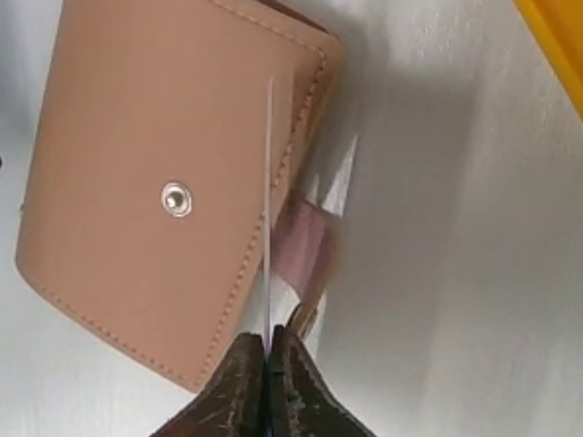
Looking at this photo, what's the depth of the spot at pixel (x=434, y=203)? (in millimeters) 170
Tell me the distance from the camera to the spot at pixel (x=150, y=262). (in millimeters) 201
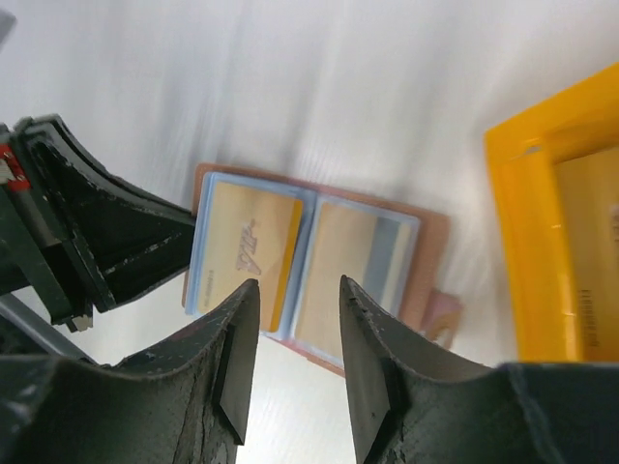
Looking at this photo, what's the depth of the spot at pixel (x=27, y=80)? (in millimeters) 363
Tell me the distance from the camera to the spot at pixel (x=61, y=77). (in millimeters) 338
